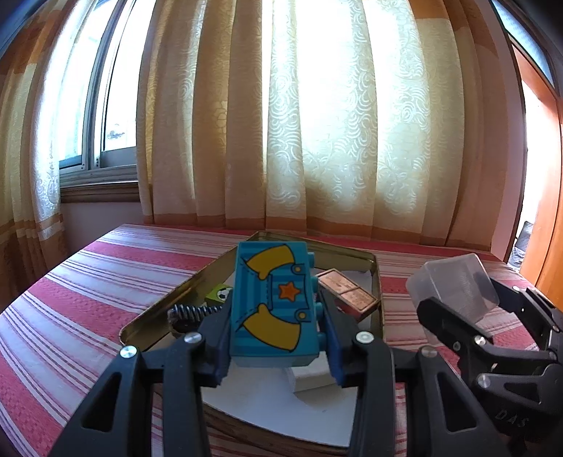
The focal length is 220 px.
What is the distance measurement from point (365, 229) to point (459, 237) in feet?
1.09

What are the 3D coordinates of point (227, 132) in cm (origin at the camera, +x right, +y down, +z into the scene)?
(-11.0, -19.8, 41.8)

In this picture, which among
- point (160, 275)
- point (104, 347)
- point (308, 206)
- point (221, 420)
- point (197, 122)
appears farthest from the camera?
point (308, 206)

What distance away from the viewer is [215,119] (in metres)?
0.41

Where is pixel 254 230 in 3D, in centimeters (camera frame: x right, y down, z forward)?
(-6.3, 0.5, 50.8)

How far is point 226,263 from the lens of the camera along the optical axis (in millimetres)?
283

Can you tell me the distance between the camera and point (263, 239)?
14.40 inches

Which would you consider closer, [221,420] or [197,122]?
[221,420]

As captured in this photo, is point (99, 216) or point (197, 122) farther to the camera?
point (99, 216)

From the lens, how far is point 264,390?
145 millimetres

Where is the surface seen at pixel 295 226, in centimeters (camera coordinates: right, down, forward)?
(3.2, -0.5, 50.2)

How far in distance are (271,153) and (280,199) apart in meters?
0.10

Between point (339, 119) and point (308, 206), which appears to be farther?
point (308, 206)

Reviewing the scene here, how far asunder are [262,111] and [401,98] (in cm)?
31.9

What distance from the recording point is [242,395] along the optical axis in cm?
13.8

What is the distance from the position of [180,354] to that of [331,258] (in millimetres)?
305

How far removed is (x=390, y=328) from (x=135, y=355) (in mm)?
266

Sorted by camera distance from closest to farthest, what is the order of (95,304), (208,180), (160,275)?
1. (95,304)
2. (160,275)
3. (208,180)

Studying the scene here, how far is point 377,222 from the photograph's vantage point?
51.1 cm

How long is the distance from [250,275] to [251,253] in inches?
0.55

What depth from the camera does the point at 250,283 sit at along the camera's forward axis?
4.05 inches

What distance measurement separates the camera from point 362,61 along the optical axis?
0.35m

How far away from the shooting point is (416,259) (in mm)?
432
